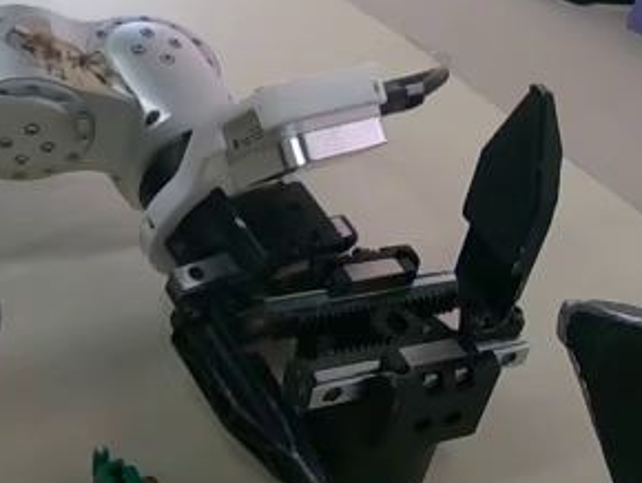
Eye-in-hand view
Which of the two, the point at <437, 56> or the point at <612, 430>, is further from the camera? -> The point at <437, 56>, by depth.
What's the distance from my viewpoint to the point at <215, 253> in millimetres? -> About 281 millimeters from the camera.
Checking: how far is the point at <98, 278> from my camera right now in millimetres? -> It's 343 millimeters away.
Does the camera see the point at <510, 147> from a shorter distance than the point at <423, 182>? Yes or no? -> Yes.
